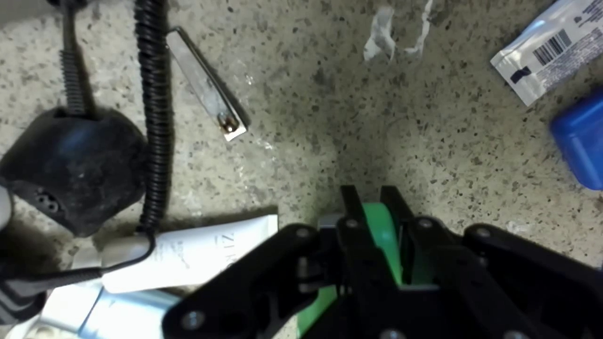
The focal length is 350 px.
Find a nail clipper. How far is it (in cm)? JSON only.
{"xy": [205, 84], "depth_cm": 16.7}
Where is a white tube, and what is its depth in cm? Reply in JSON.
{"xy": [212, 251], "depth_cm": 19.3}
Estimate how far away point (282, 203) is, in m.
0.206
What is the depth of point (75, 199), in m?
0.156
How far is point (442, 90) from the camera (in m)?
0.185
